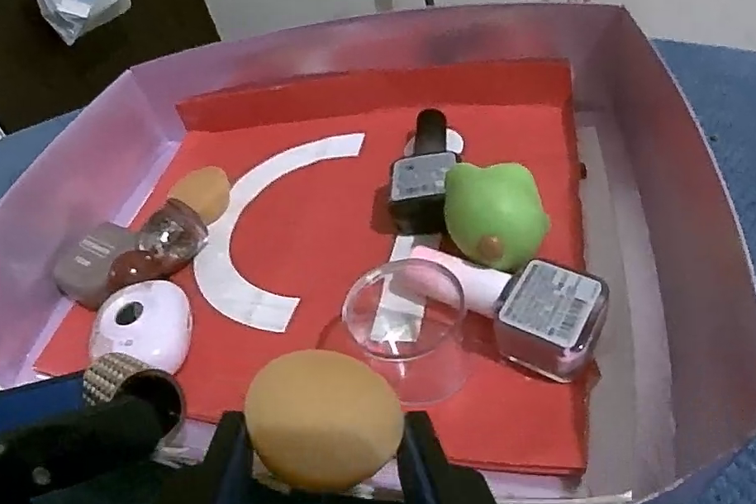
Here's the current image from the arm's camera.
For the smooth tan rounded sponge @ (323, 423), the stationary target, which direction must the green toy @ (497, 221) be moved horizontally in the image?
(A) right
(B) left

(B) left

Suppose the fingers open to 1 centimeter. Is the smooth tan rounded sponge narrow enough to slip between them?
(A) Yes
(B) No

(B) No

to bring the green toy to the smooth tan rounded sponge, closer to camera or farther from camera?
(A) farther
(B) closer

(B) closer

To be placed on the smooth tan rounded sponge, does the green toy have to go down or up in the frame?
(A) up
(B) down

(B) down

